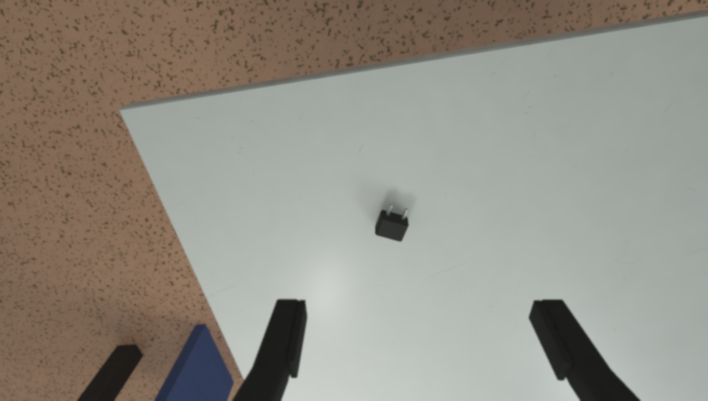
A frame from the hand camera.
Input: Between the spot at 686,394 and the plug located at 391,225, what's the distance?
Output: ~57.7 centimetres
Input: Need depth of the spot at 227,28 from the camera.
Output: ~104.1 centimetres
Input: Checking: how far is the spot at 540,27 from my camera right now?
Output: ~99.6 centimetres
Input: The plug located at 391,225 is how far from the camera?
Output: ~44.9 centimetres
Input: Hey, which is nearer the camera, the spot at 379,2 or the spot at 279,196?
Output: the spot at 279,196
